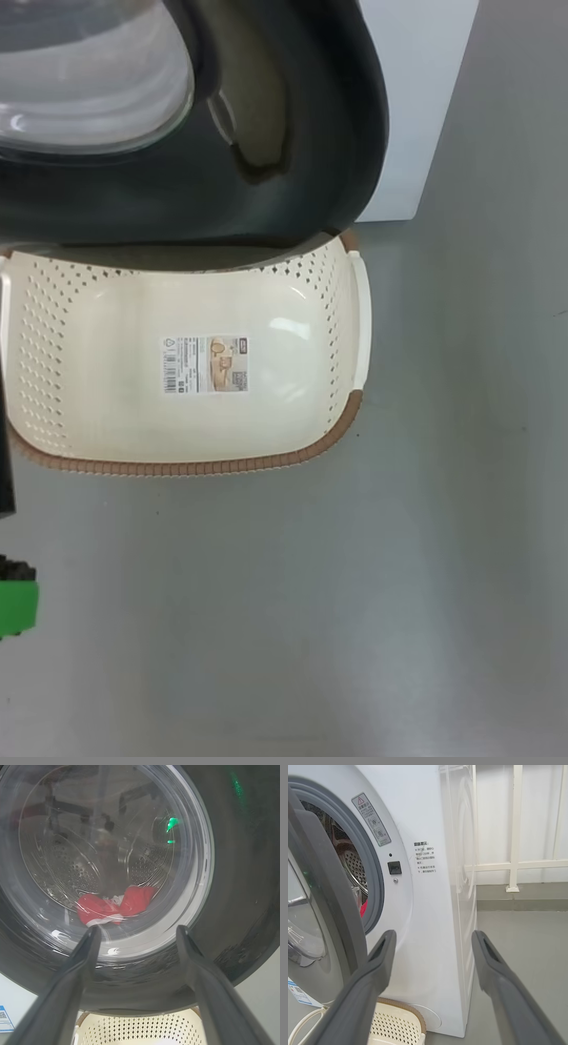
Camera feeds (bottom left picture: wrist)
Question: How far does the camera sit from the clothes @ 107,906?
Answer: Depth: 0.394 m.

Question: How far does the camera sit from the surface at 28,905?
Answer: Depth: 0.325 m.

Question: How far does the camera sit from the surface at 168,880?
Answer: Depth: 0.350 m.

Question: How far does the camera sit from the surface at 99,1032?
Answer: Depth: 0.439 m.

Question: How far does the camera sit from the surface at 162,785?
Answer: Depth: 0.266 m.

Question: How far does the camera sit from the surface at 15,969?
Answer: Depth: 0.314 m.

